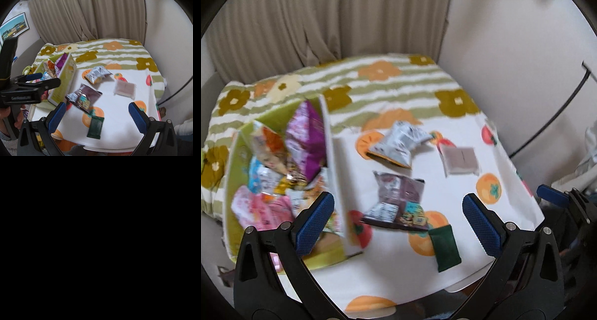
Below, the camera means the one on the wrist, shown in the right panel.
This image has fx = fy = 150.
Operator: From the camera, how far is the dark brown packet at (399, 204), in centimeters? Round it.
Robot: 25 cm
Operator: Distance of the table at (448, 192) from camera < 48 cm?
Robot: yes
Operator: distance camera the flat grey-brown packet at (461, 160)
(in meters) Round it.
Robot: 0.35 m
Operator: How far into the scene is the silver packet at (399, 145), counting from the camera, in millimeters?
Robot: 318 mm
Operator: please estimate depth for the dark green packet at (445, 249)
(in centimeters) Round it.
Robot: 26 cm
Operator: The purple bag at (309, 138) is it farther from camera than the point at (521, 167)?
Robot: no
